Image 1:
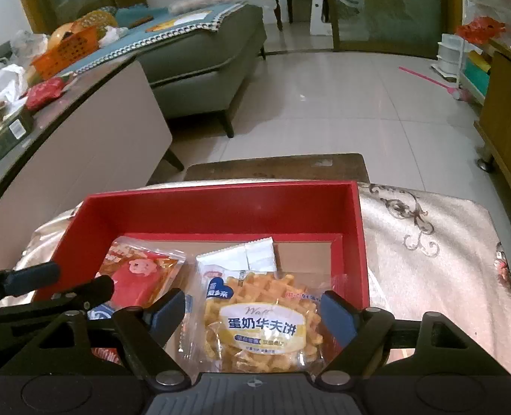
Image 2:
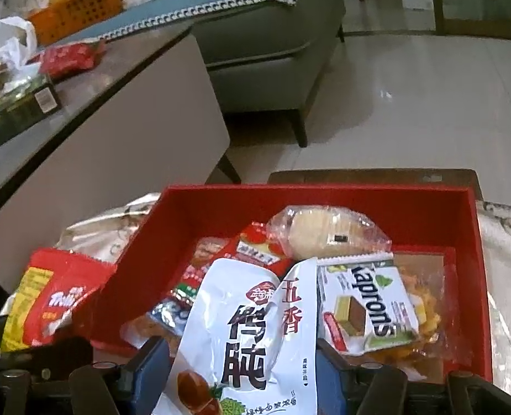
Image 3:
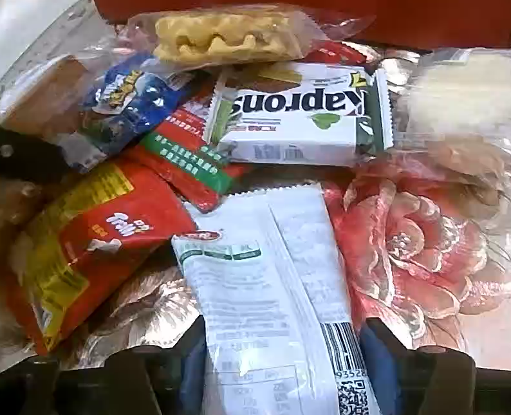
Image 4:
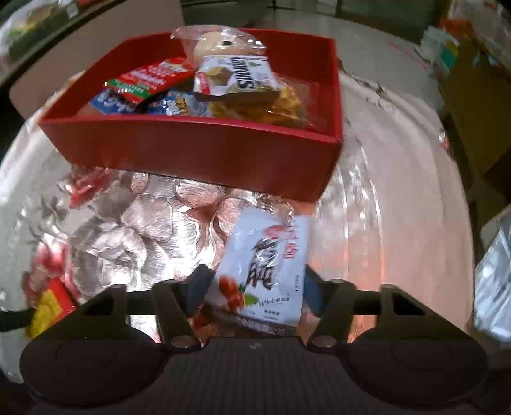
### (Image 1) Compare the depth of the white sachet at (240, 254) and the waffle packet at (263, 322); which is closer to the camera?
the waffle packet

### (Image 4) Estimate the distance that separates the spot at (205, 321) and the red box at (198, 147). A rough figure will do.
115mm

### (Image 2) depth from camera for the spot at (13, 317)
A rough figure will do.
189mm

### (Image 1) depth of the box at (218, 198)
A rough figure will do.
253mm

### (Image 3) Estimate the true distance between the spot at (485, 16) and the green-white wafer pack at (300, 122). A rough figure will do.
125mm

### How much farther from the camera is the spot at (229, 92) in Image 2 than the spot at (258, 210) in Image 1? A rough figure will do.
683mm

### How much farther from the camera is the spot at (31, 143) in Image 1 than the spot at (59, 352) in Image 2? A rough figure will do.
175mm

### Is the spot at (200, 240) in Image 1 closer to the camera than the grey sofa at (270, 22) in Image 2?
yes

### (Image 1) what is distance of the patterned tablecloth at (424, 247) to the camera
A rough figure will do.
235mm

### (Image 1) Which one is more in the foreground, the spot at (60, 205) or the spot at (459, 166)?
the spot at (60, 205)

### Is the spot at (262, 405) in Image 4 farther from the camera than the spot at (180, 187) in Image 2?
no

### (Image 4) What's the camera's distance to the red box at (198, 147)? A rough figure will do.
151mm

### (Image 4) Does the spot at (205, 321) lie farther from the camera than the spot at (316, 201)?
no

